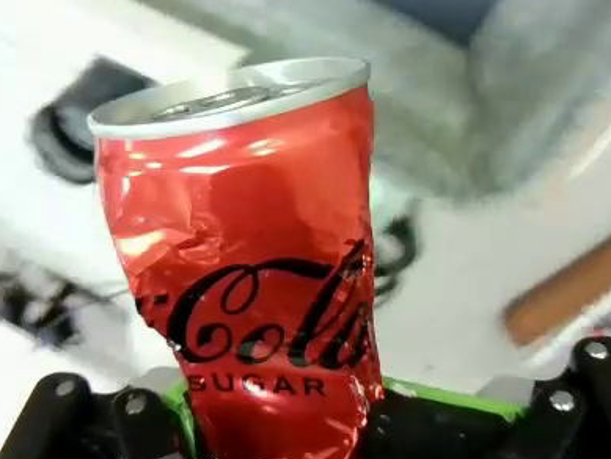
The dented red can seen at 253,272 lies at roughly 10.1 cm from the camera.
As the crow flies, the dented red can seen at 253,272 to the surface at 341,302 is 1.8 cm.
Measured from the camera, the surface at 607,362 is 10.8 cm away.
The photo places the surface at 319,216 at a depth of 10.0 cm.
